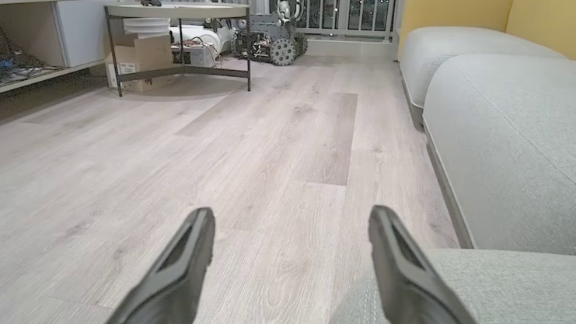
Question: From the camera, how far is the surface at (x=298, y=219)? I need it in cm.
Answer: 104.3 cm

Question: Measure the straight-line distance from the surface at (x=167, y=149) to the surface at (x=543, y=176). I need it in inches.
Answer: 48.4 in

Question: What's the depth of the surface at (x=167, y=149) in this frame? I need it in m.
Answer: 1.479 m

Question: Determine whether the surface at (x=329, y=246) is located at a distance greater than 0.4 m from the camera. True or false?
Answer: true

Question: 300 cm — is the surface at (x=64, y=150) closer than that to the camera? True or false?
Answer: true

